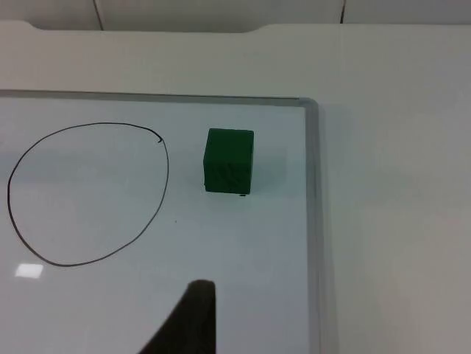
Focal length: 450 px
1. I'm about to grab the green cube. How wide is it? (Unit: inches)
2
